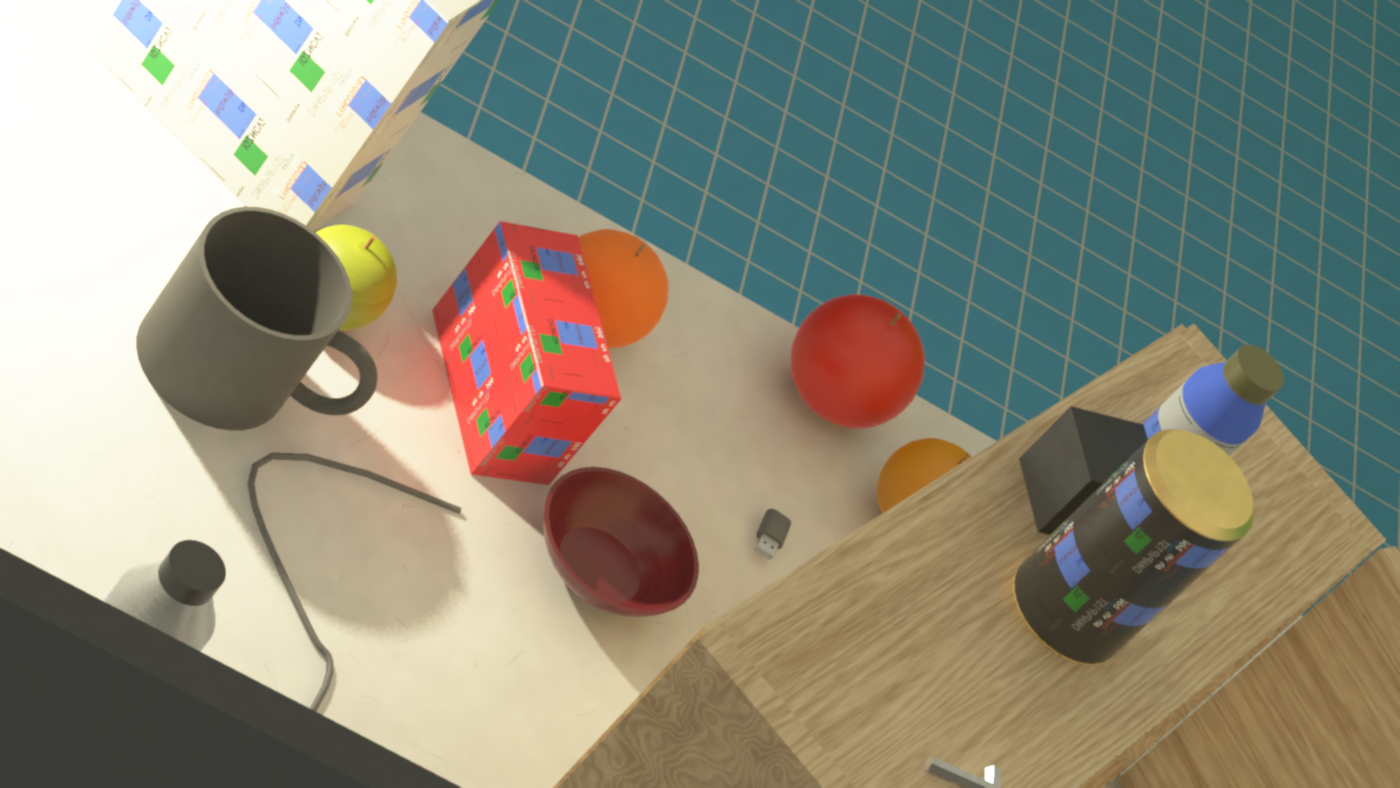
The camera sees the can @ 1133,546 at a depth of 1.69 meters.
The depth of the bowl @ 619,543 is 2.01 meters.
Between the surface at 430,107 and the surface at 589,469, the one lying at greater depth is the surface at 430,107.
